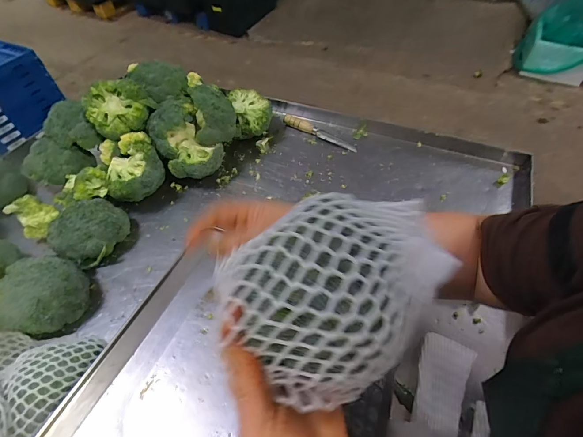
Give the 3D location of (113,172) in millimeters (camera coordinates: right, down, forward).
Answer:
(-361, -93, 648)

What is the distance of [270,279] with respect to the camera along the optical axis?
0.198 meters

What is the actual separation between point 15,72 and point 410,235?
204.8 centimetres

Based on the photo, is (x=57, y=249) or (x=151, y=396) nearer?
(x=151, y=396)

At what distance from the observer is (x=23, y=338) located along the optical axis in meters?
0.463

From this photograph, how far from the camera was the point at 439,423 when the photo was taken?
410mm

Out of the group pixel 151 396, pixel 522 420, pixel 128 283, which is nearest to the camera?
pixel 522 420

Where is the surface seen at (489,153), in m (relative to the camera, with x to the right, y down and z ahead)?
(0.472, -0.155, 0.763)

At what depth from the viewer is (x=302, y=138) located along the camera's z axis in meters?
0.825

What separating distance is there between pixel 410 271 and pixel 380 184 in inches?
21.60

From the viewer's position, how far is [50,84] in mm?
1635

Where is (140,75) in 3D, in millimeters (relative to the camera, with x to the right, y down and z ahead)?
(-334, -317, 708)

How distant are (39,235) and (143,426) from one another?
46.8 centimetres

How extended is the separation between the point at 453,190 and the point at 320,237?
0.604m

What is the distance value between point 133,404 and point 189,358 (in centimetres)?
6.9

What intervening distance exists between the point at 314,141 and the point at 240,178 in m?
0.214

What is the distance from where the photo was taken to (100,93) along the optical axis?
25.95 inches

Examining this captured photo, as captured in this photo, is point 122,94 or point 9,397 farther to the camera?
point 122,94

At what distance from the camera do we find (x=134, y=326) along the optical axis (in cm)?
38.9

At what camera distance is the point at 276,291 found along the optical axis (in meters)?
0.194

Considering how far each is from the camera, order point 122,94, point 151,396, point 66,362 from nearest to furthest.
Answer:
point 151,396, point 66,362, point 122,94

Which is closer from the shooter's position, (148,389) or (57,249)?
(148,389)

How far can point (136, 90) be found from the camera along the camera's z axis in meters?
0.661
